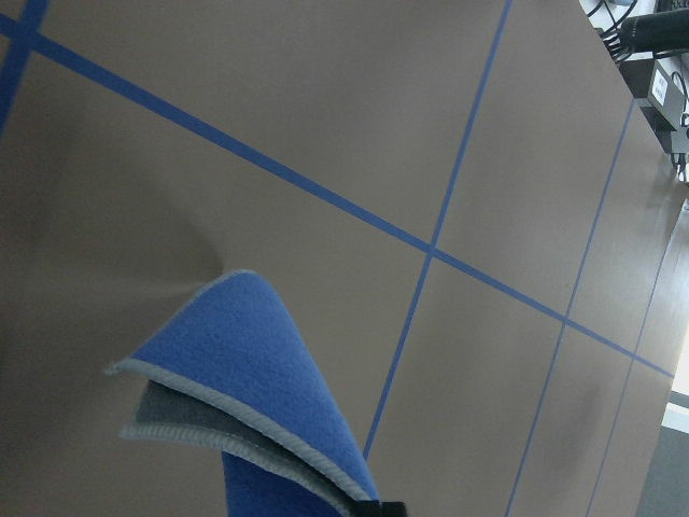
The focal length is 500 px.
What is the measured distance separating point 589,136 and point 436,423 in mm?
490

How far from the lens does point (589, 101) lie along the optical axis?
0.742 meters

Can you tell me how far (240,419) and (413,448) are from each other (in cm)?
46.2

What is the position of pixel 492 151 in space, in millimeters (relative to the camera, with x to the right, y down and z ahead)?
(176, -131, 597)

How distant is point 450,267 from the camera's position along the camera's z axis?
0.581 m

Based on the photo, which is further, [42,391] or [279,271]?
[279,271]

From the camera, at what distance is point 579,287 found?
32.91 inches

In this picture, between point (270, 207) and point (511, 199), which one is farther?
point (511, 199)

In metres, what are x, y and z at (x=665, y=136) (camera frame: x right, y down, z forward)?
(0.732, -0.286, 1.138)

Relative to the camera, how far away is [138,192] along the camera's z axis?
332 millimetres

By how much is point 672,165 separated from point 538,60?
602 mm

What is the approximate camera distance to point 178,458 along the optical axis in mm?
386

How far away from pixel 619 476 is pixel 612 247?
2.063 ft

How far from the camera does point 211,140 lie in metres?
0.360

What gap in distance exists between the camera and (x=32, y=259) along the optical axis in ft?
0.978

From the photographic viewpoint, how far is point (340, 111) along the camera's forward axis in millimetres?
434

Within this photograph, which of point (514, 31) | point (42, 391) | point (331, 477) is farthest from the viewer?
point (514, 31)

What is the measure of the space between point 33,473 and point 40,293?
0.118 metres

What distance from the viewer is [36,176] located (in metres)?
0.292

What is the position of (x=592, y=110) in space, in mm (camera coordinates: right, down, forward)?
(372, -227, 752)

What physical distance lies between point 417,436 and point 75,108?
0.489 m

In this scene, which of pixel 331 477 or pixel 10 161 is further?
pixel 10 161

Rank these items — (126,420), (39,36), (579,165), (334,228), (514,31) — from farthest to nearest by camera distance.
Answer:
(579,165), (514,31), (334,228), (126,420), (39,36)
